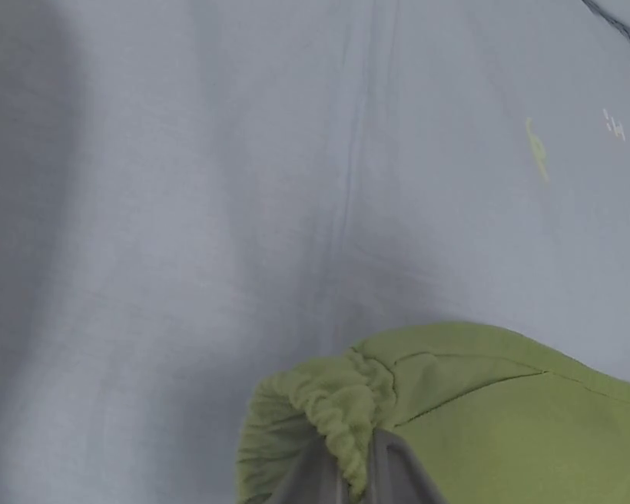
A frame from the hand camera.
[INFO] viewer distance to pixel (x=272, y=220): 15 centimetres
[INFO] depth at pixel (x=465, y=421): 16 centimetres
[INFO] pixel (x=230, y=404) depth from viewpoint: 13 centimetres
